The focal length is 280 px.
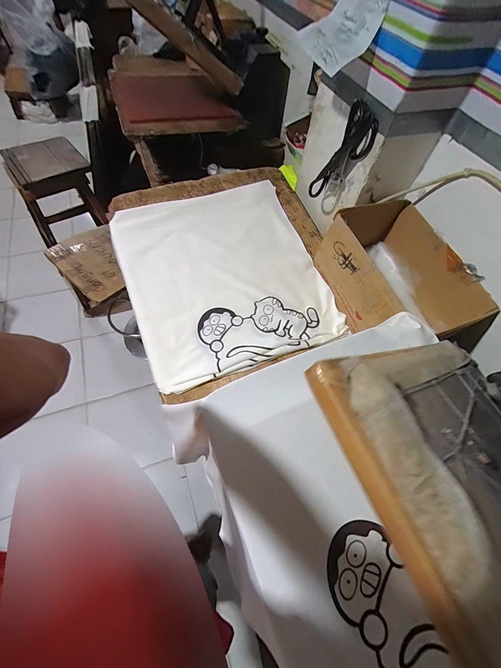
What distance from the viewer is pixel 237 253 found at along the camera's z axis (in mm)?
811

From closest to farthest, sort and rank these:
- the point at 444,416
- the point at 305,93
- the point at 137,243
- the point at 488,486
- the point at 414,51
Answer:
the point at 488,486
the point at 444,416
the point at 414,51
the point at 137,243
the point at 305,93

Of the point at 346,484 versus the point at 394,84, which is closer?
the point at 346,484

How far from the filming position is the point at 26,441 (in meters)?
1.349

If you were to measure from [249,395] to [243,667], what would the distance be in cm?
122.2

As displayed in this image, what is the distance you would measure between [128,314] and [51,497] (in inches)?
39.64

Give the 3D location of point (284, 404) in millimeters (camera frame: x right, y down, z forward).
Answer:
(58, 120, 472)

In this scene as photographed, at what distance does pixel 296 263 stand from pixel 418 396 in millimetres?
605

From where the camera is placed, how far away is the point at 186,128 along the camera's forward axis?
100.5 cm

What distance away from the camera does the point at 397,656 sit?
330mm

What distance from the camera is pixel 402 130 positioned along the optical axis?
61.0 centimetres

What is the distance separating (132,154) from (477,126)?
188.0 centimetres

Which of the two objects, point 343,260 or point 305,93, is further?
point 305,93

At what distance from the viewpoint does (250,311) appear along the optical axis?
0.750m

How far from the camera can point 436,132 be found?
0.645 m

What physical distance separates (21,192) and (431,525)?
1.786 meters

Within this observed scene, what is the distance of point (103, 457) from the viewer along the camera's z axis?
1418mm

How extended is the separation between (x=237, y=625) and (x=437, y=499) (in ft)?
4.228

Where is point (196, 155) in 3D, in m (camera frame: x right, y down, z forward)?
(-0.217, -0.724, 1.128)

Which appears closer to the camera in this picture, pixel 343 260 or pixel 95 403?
pixel 343 260

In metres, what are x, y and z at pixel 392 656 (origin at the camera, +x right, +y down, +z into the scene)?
(0.168, 0.382, 0.329)

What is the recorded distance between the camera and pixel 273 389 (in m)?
0.489

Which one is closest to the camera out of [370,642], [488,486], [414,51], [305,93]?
[488,486]
